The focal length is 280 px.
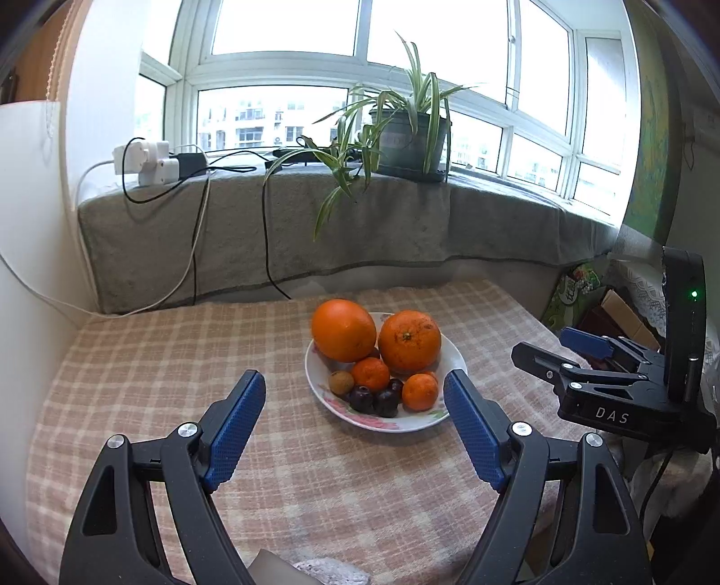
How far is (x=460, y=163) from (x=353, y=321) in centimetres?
133.4

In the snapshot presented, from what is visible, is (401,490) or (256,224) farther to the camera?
(256,224)

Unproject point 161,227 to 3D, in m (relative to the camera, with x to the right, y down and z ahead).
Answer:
(-0.290, -0.107, 0.331)

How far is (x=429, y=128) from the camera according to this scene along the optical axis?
34.6 centimetres

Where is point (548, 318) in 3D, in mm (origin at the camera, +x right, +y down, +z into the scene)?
(643, 64, 754)

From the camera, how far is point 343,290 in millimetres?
494

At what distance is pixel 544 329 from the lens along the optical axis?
41.3 cm

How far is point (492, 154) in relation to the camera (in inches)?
49.58

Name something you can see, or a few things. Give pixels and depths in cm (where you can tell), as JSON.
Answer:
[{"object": "power strip", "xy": [144, 164], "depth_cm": 27.5}, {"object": "checked tablecloth", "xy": [157, 360], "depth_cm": 28.9}, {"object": "white panel", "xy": [27, 269]}, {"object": "brown longan-like fruit", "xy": [341, 383], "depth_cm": 25.7}, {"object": "white flowered plate", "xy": [405, 424], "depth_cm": 23.2}]

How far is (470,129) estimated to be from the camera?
1154 millimetres

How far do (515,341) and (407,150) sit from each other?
35.4 centimetres

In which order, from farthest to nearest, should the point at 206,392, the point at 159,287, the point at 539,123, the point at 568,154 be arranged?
the point at 568,154 → the point at 539,123 → the point at 159,287 → the point at 206,392

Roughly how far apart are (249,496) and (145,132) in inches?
38.86

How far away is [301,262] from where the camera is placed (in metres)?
0.439

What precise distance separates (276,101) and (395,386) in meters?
1.145

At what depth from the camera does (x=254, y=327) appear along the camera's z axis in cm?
37.0

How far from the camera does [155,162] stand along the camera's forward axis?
0.293m

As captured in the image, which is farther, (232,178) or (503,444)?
(232,178)
